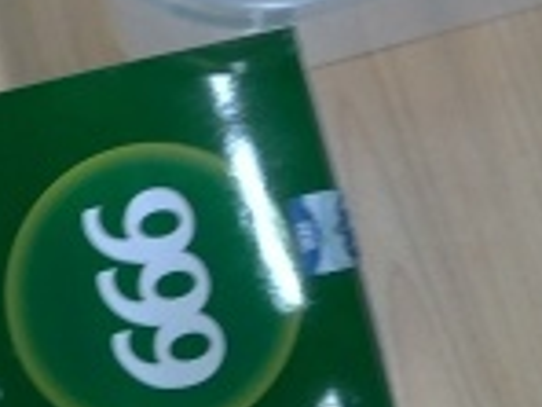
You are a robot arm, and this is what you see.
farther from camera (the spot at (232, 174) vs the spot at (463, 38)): spot at (463, 38)
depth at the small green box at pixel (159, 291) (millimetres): 144
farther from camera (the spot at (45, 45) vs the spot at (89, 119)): spot at (45, 45)
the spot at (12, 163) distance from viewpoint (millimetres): 140
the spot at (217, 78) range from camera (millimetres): 148
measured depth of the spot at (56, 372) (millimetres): 141
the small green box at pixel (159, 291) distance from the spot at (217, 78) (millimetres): 41
